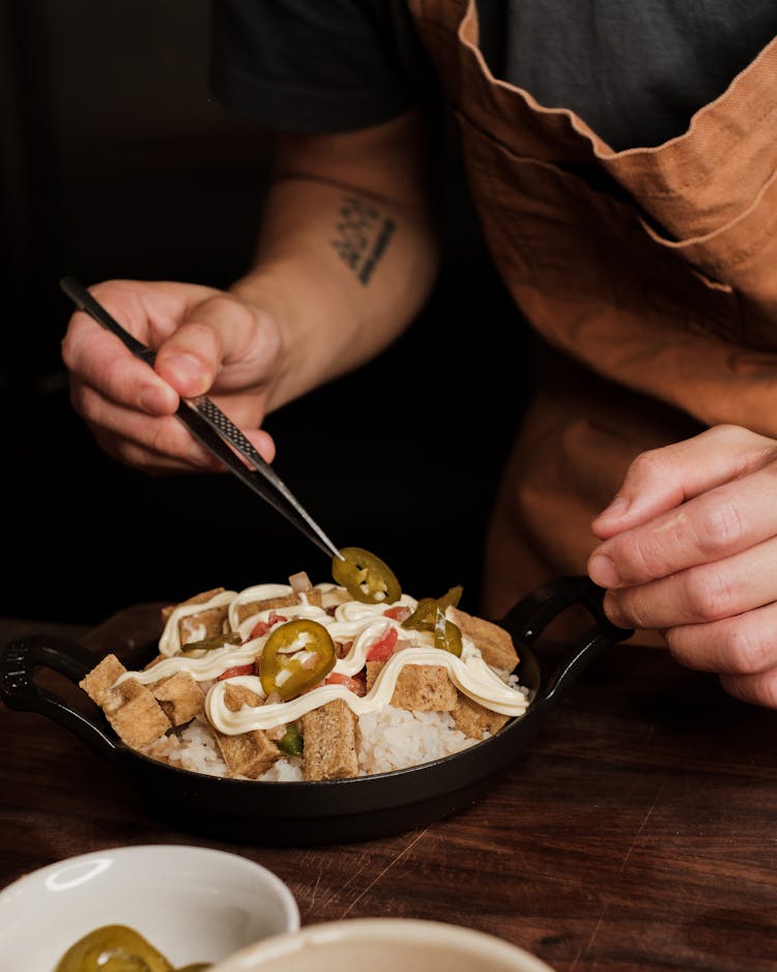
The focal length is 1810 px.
Query: How far does the metal tweezers @ (214, 430) lie from the point of view of this shot?
Result: 77.6 centimeters
Query: Compare the fried tofu cube @ (248, 743) with the metal tweezers @ (214, 430) and say which is bigger.
Result: the metal tweezers
Query: Could a parallel gripper set to 2 centimeters close around the jalapeño slice @ (295, 658)? Yes or no?
Result: no
